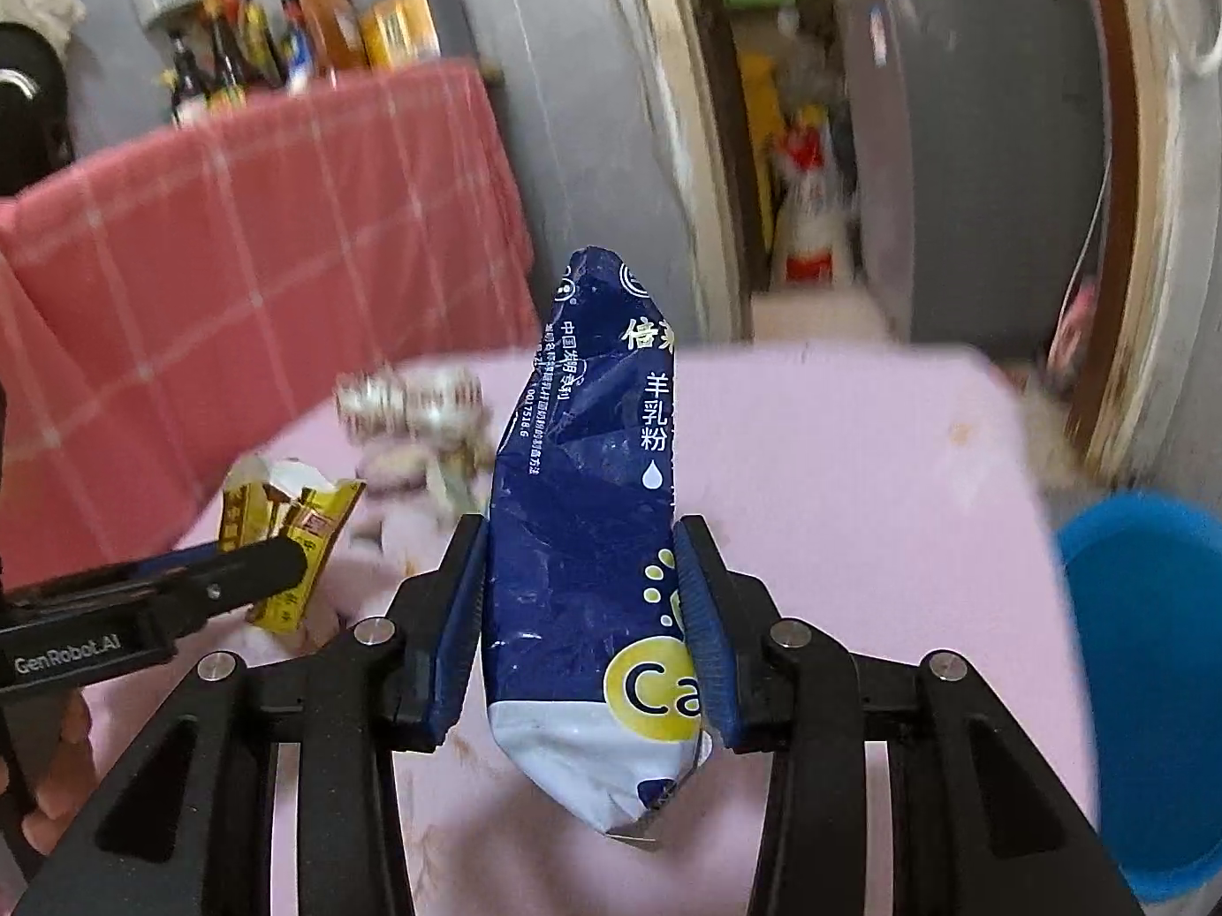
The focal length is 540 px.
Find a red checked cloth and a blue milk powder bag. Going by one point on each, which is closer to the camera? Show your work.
Red checked cloth: pixel (184, 291), depth ≈ 29.4 cm
Blue milk powder bag: pixel (591, 686), depth ≈ 9.4 cm
Compare the depths: 9.4 < 29.4
Closer to the camera: blue milk powder bag
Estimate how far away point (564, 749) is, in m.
0.088
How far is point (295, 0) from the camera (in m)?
0.602
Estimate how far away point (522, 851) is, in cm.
10.7
